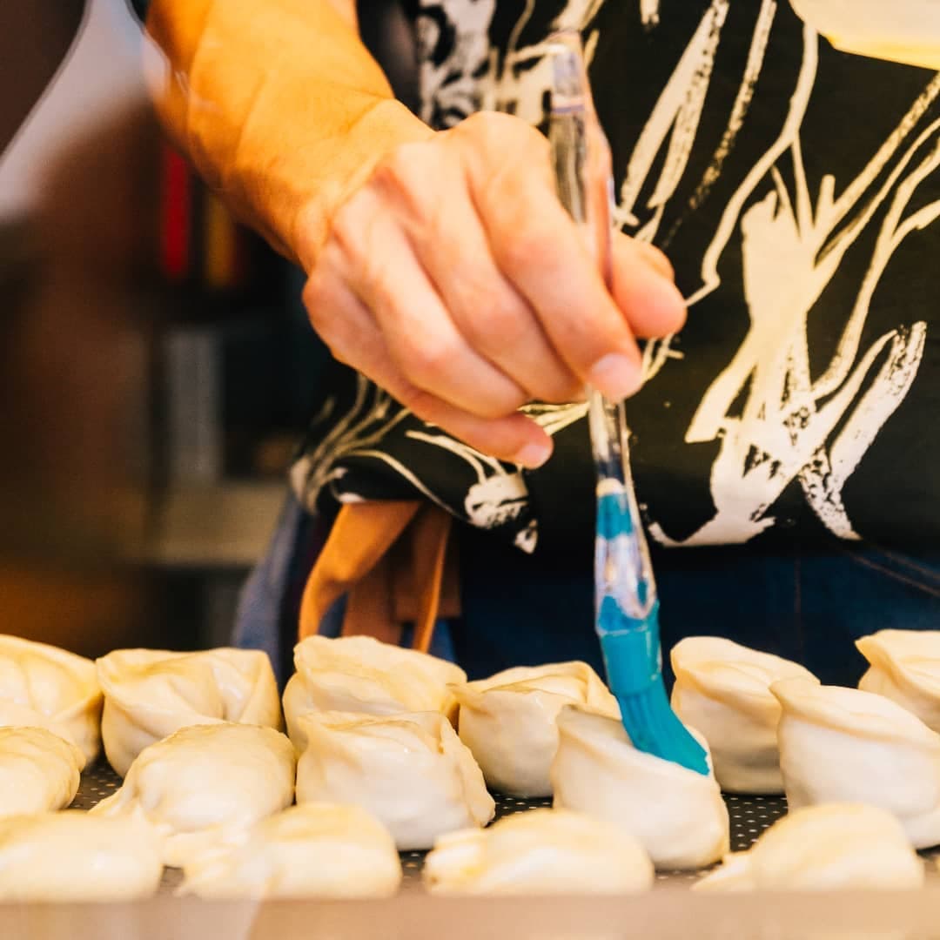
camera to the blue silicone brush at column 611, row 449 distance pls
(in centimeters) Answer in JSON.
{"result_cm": 50.5}
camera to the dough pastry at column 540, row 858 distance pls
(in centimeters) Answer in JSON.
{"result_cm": 49.3}
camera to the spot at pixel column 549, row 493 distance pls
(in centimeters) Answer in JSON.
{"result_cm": 71.6}
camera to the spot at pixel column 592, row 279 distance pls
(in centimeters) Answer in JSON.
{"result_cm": 49.0}
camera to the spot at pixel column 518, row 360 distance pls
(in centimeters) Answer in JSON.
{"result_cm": 51.9}
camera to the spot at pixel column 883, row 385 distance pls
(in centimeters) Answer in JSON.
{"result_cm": 70.4}
